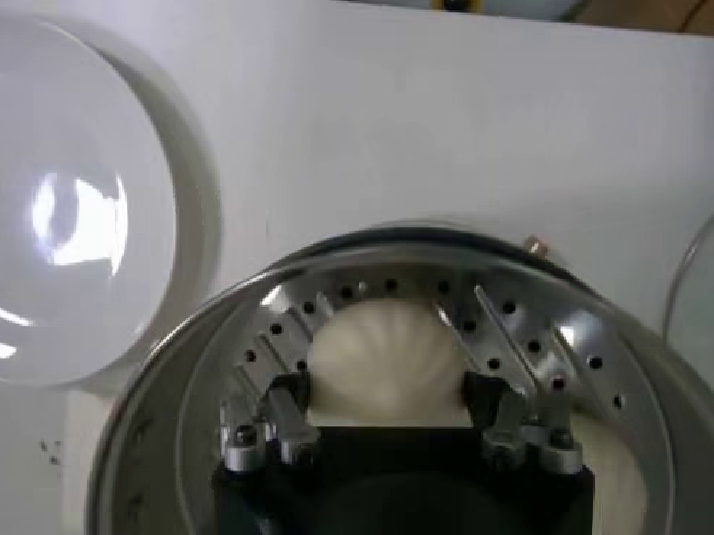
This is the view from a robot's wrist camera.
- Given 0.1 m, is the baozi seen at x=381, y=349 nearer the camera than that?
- Nope.
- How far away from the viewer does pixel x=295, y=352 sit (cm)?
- Approx. 27.2 cm.
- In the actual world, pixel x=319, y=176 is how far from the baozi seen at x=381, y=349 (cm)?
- Approx. 21.8 cm.
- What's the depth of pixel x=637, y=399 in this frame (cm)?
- Approx. 24.5 cm.
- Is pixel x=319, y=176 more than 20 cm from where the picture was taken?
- Yep.
